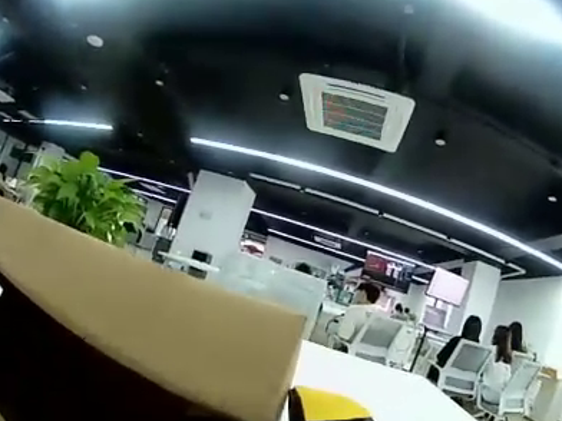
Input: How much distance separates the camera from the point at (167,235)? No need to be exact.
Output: 5.0 m
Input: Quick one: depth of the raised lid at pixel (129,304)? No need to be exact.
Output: 0.1 m
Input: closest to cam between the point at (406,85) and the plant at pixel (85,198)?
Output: The plant at pixel (85,198)
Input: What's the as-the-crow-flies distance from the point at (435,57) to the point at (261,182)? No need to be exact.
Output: 3.5 m
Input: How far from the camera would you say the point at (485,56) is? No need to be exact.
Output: 1.6 m
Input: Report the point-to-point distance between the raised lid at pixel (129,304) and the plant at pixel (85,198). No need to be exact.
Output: 0.7 m
